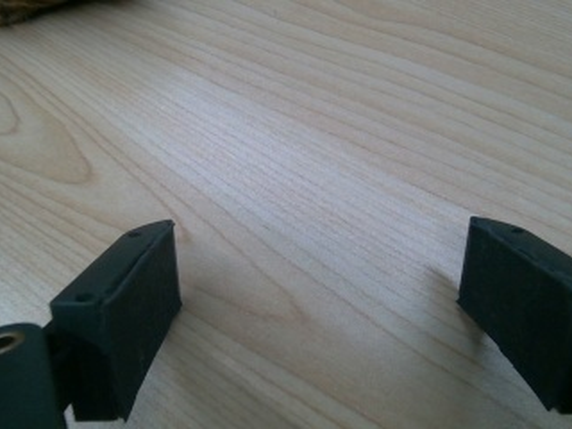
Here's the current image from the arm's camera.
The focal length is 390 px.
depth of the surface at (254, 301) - 10.5cm
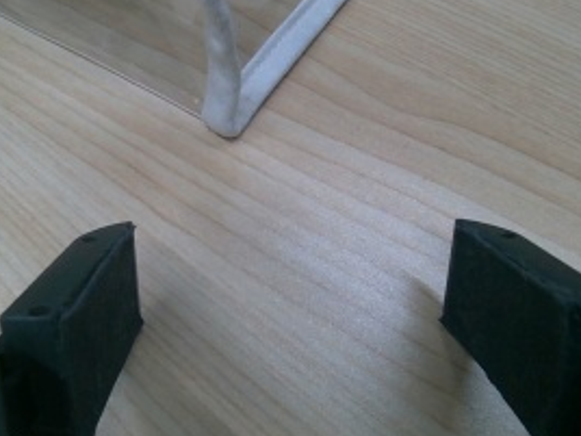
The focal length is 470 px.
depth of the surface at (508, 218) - 12.5cm
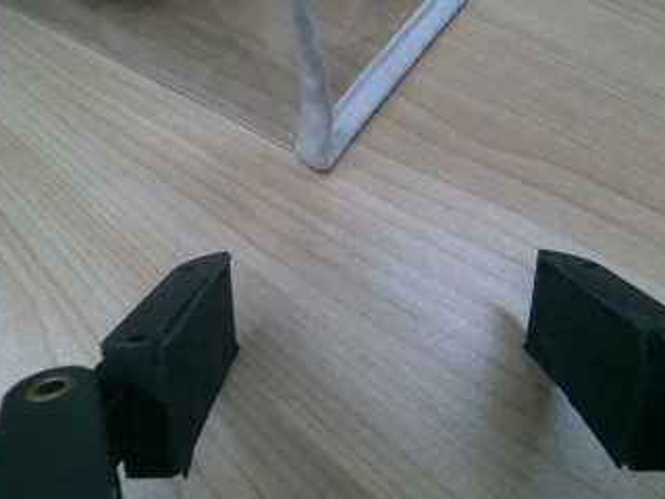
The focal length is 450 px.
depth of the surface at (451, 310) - 11.0cm
